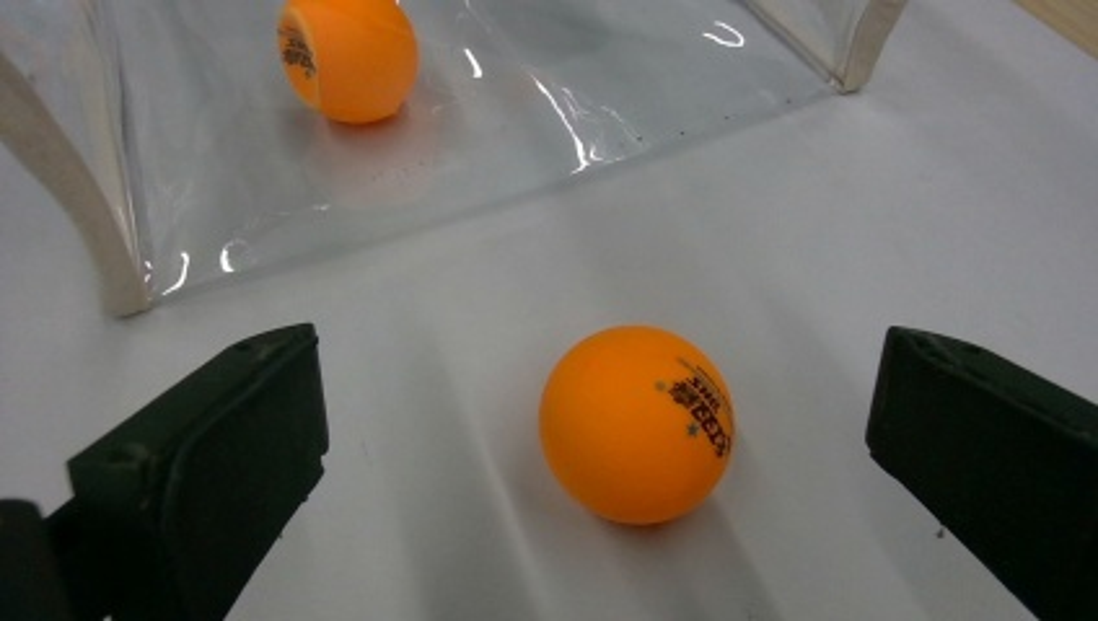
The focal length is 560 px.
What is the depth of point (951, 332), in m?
0.152
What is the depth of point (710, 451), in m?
0.100
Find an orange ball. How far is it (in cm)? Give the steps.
Location: (635, 423)
Endpoints: (637, 327), (637, 523)
Size in the image = 523 − 327 = 196 px
Physical size ≈ 3.7 cm
Depth = focal length × physical size ÷ size in the image = 560 × 3.7 ÷ 196 = 10.6 cm
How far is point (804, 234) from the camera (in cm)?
16.7
